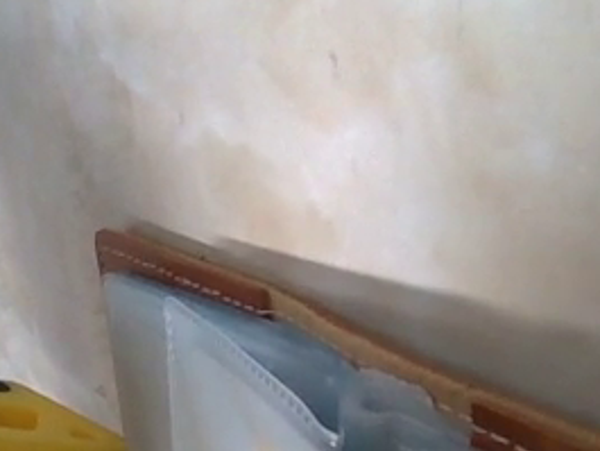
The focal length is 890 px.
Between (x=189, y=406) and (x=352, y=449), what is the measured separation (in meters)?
0.04

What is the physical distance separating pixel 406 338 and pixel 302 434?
1.6 cm

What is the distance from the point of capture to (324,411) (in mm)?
101

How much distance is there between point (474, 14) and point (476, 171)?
0.045ft

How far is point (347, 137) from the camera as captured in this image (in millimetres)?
100

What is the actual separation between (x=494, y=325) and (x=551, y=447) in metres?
0.01

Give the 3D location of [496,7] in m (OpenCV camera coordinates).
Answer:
(0.017, -0.018, 0.078)

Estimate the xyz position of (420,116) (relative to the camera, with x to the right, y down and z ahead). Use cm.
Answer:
(1.2, -1.0, 8.9)

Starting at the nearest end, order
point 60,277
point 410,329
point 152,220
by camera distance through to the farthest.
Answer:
point 410,329 → point 152,220 → point 60,277

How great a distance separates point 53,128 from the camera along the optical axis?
18.4 centimetres

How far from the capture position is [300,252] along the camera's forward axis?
0.372 ft

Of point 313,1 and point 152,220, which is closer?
point 313,1

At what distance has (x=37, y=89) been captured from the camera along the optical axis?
188 millimetres

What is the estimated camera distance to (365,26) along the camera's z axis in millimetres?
94

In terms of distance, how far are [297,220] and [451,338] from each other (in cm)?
2.9

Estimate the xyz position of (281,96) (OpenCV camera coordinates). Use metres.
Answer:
(-0.002, -0.015, 0.110)

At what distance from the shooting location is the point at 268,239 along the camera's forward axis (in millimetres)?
119

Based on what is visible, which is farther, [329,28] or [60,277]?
[60,277]

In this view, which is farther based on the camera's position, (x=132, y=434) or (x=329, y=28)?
(x=132, y=434)

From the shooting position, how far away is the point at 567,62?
72mm

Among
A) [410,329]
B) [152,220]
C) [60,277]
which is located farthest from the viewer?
[60,277]

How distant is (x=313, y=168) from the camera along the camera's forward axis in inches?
4.20
